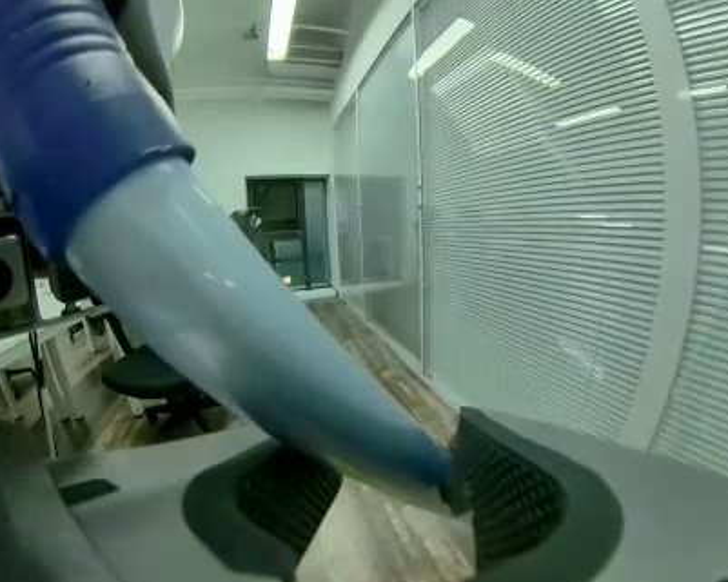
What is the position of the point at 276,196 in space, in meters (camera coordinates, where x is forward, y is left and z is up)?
(4.000, 1.349, 1.421)

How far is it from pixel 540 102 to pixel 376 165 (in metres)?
1.57

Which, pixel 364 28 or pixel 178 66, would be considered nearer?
pixel 364 28

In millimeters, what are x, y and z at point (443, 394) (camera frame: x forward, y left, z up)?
(1554, -470, -630)

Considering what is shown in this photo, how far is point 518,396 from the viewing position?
3.248ft

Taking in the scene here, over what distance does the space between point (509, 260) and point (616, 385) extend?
580 mm

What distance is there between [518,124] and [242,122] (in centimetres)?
380.4

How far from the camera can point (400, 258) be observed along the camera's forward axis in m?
1.92

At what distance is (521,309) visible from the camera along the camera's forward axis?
93.1cm

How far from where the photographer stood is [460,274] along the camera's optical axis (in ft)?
4.19

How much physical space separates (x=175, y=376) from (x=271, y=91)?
363.0 centimetres

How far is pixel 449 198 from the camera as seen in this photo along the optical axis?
127.5cm

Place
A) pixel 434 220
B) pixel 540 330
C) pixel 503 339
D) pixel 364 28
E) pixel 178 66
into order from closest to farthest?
pixel 540 330, pixel 503 339, pixel 434 220, pixel 364 28, pixel 178 66

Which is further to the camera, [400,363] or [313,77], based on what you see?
[313,77]

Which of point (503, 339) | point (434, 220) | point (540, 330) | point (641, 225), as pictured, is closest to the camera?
point (641, 225)

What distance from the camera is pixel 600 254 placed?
1.994 feet

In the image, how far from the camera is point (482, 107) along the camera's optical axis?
94.5cm

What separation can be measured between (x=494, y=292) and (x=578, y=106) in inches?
29.90

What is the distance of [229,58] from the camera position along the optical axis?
277.4 centimetres

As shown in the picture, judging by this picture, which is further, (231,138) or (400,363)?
(231,138)

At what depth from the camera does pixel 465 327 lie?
1291 mm

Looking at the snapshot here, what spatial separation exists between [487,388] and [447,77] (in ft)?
5.11

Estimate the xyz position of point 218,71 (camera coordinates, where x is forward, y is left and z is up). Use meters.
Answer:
(2.806, 1.981, 2.805)
